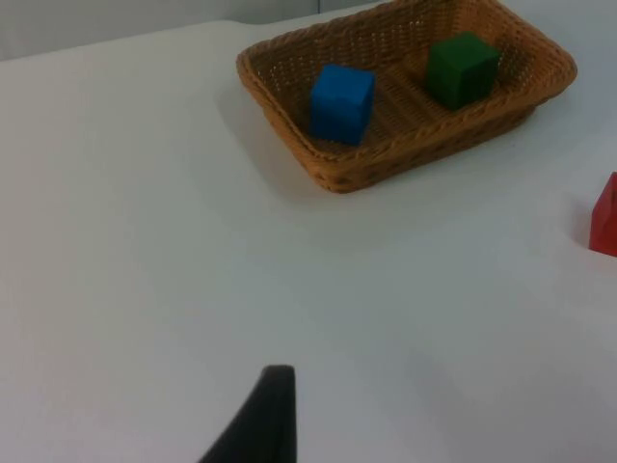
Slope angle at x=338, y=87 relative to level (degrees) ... 1°
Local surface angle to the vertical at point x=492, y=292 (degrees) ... 90°
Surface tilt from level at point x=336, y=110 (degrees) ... 89°
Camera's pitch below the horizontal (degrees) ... 49°
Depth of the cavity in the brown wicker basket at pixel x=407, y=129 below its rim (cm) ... 5.5 cm
